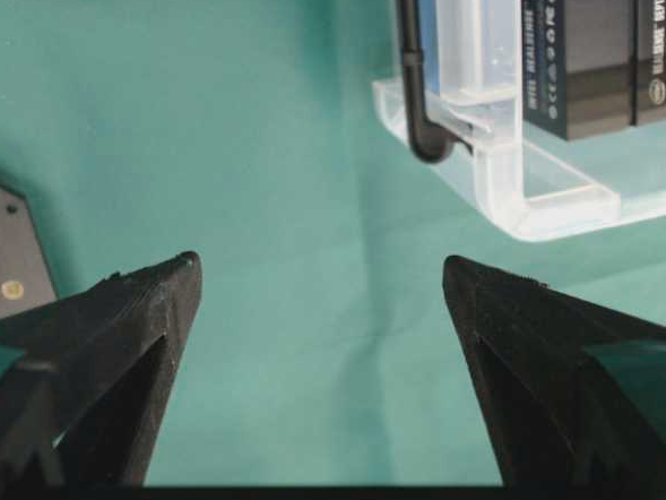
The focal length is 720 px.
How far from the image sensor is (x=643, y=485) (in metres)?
0.09

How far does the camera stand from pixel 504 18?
0.25 m

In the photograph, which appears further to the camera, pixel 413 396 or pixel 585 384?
pixel 413 396

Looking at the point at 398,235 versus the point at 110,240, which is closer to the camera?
the point at 110,240

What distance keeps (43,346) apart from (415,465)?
0.45 meters

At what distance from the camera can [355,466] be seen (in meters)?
0.50

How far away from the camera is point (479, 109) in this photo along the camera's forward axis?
0.26 m

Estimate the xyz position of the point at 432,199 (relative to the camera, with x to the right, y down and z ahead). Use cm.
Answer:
(6.0, -3.0, 43.2)

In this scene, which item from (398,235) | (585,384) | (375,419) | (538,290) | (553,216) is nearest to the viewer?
(585,384)

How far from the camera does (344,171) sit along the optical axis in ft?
1.35

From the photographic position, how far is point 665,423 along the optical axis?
0.09 m

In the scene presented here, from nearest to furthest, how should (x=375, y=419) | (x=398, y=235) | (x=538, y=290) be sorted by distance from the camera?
(x=538, y=290), (x=398, y=235), (x=375, y=419)

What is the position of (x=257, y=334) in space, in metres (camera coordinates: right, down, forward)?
(-0.046, 0.052, 0.440)

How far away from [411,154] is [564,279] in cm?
14.8

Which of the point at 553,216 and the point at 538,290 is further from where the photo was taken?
the point at 553,216

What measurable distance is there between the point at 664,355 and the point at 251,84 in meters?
0.31

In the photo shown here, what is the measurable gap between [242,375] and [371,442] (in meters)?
0.11

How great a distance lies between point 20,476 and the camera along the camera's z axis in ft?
0.29

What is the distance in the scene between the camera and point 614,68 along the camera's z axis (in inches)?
12.49

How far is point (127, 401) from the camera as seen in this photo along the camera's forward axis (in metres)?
0.13

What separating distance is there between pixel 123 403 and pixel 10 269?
0.27 m

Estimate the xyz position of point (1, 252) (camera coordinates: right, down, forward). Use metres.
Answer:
(-0.171, 0.002, 0.369)

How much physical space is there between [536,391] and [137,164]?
1.003 ft
